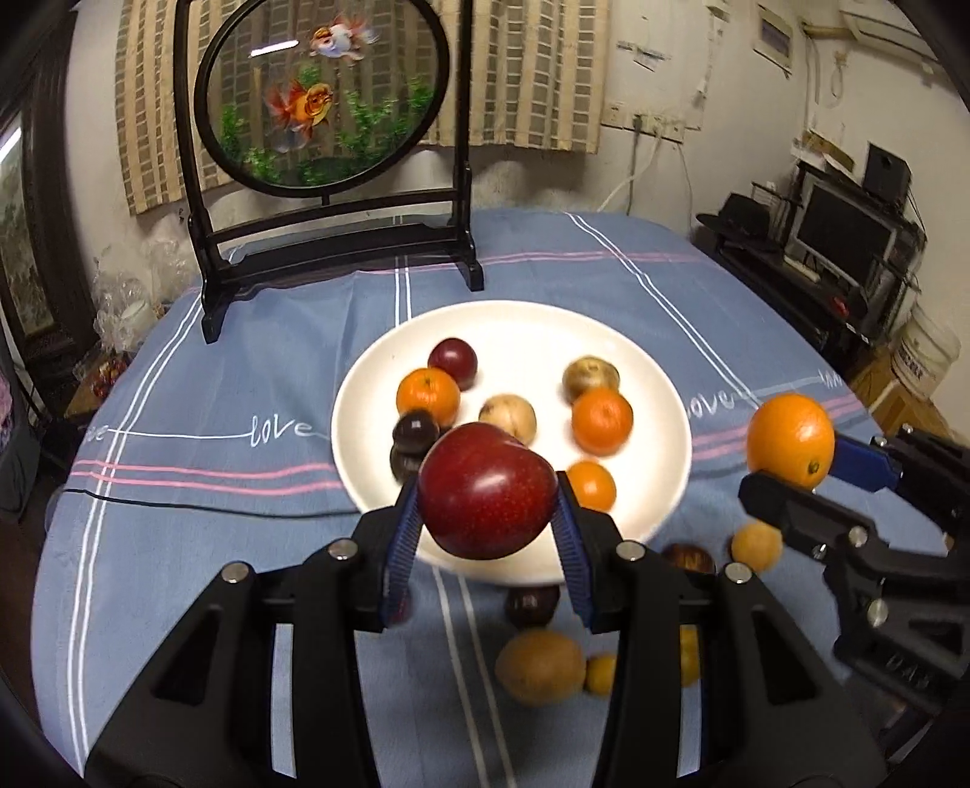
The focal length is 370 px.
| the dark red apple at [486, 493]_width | 3.9 cm |
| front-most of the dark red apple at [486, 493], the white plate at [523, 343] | the dark red apple |
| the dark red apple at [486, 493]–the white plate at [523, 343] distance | 25.7 cm |
